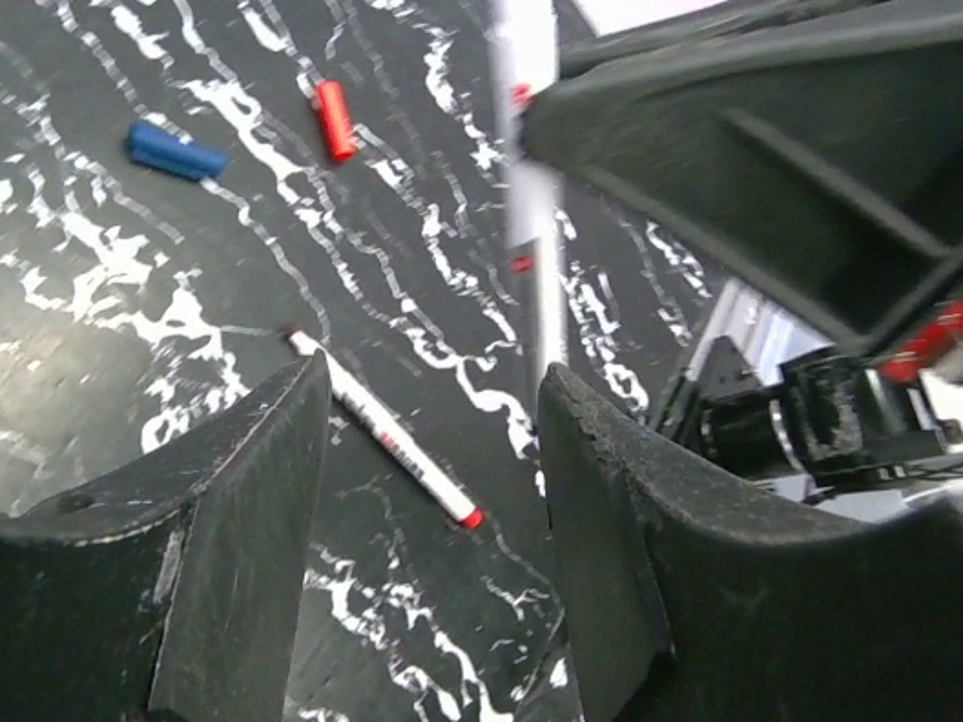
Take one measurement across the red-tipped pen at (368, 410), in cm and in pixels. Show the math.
True size ≈ 13.0 cm
Endpoints: (292, 328), (475, 526)
Size in pixels = √((475 - 292)² + (526 - 328)²) = 270 px
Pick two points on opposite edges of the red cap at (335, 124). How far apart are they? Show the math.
True size ≈ 4.7 cm
Endpoints: (322, 80), (346, 160)
Size in pixels = √((346 - 322)² + (160 - 80)²) = 84 px
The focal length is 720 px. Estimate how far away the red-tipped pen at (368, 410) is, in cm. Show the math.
Distance = focal length · true size / size in pixels = 720 · 13.0 / 270 = 34.7 cm
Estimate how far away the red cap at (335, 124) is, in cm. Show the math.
Distance = focal length · true size / size in pixels = 720 · 4.7 / 84 = 40.3 cm
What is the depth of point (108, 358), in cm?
27.3
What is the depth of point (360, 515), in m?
0.318
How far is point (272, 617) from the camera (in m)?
0.106
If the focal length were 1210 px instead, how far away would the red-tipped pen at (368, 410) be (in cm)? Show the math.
Distance = focal length · true size / size in pixels = 1210 · 13.0 / 270 = 58.3 cm
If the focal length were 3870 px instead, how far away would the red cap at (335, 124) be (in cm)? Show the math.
Distance = focal length · true size / size in pixels = 3870 · 4.7 / 84 = 216.5 cm
